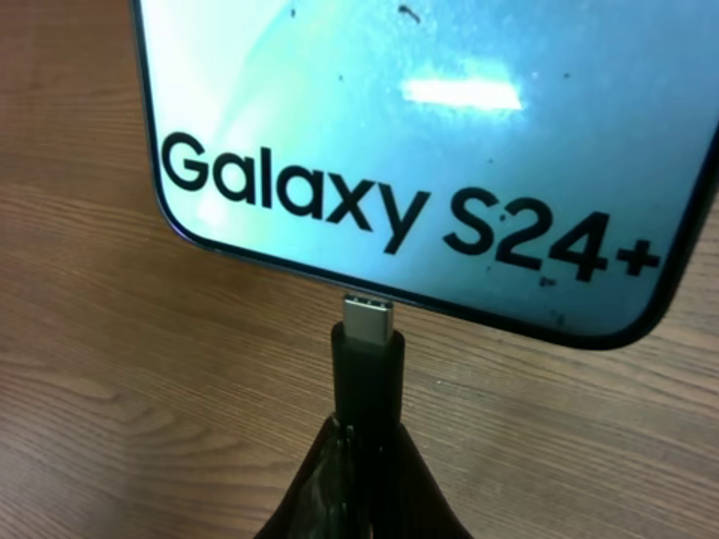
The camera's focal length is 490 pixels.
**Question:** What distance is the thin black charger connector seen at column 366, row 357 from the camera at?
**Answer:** Its depth is about 8.1 cm.

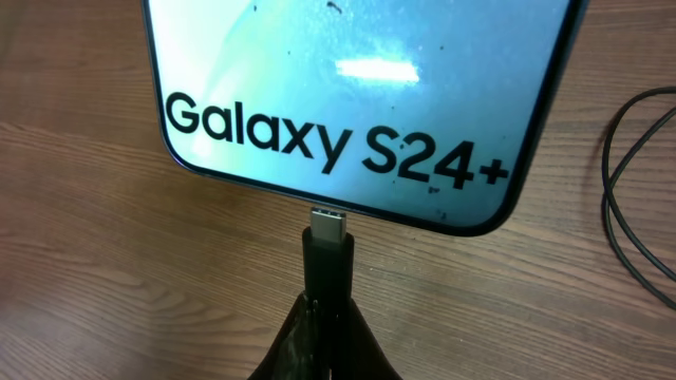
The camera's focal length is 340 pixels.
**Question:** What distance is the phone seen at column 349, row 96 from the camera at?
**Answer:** Its depth is about 5.7 cm.

